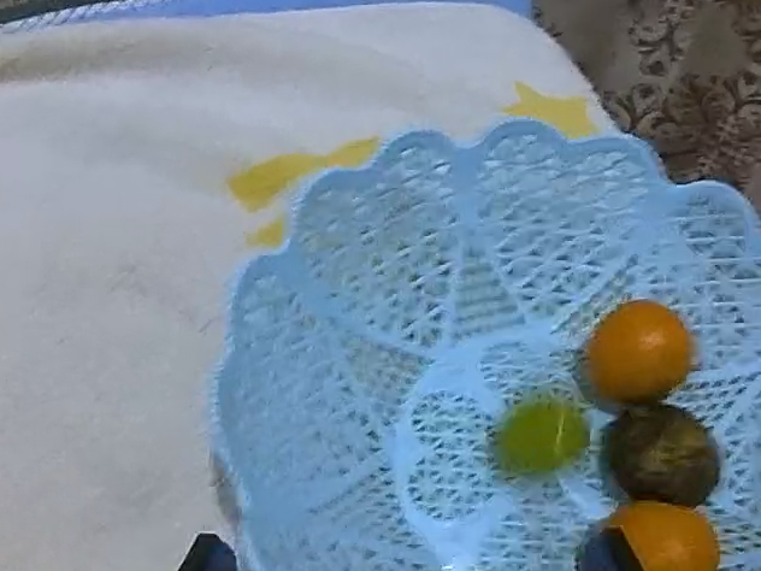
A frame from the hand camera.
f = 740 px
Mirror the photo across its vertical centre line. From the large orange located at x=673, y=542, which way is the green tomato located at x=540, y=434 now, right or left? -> right
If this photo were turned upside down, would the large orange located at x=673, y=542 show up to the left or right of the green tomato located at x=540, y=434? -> left
